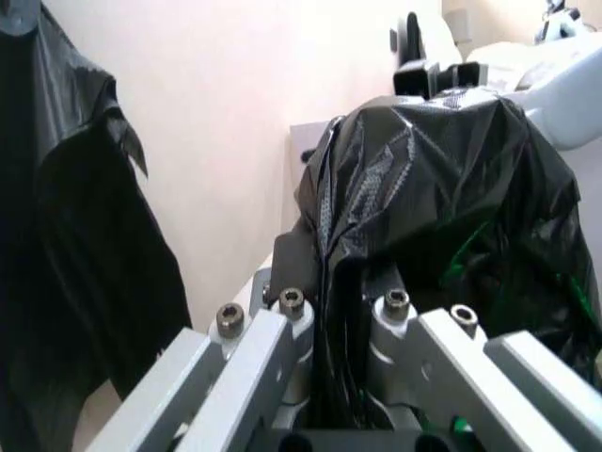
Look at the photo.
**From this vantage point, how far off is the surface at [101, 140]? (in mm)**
That's 299 millimetres.

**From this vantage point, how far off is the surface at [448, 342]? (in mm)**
That's 69 millimetres.

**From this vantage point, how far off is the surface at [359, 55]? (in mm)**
That's 1306 millimetres.

